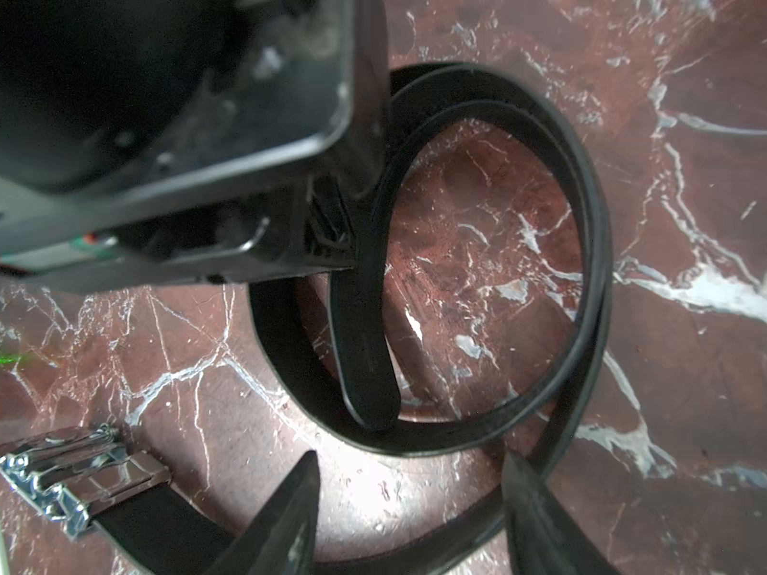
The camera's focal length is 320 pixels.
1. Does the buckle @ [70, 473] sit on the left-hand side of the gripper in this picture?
yes
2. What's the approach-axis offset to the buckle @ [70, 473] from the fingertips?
approximately 0.044 metres
